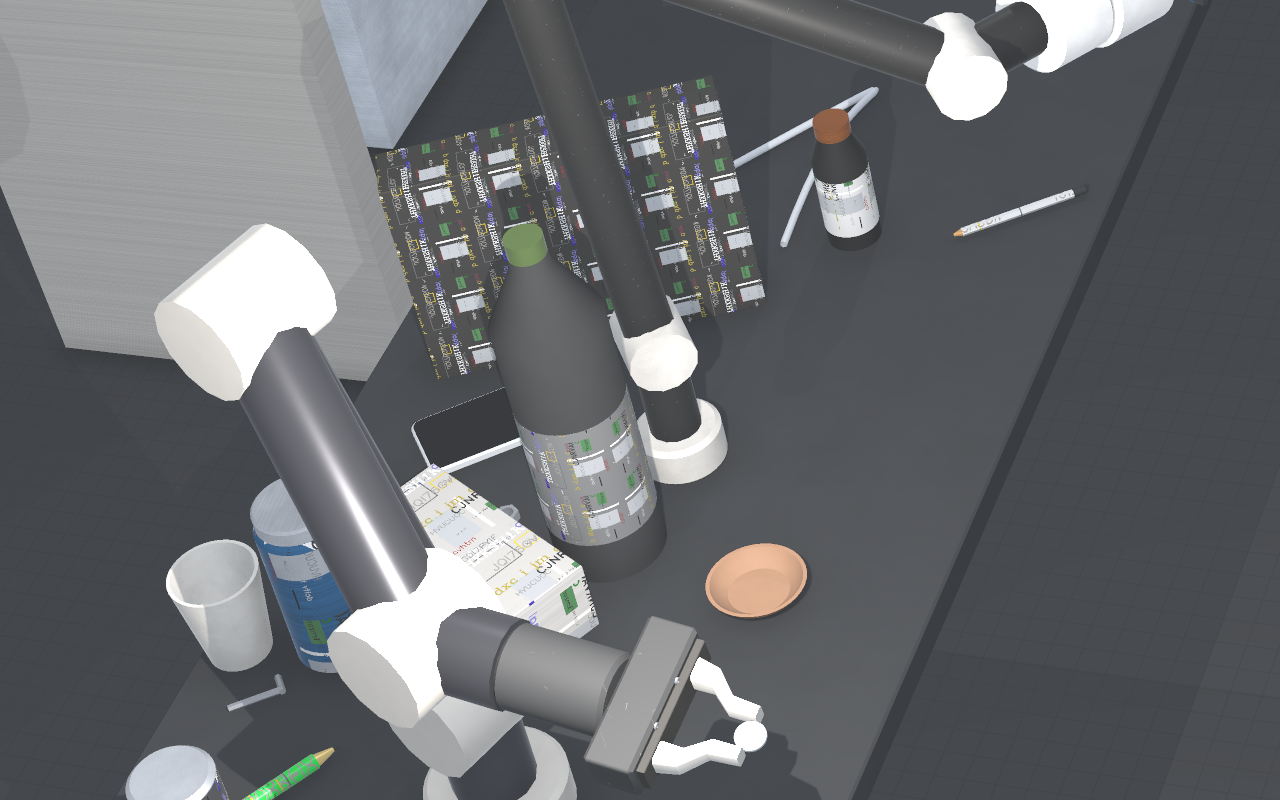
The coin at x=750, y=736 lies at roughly 2.41 m from the camera.
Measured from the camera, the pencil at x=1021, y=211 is 3.12 m away.
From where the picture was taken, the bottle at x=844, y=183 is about 3.08 m away.
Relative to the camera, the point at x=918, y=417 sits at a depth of 2.96 m.
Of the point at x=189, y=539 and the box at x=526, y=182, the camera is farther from the point at x=189, y=539.
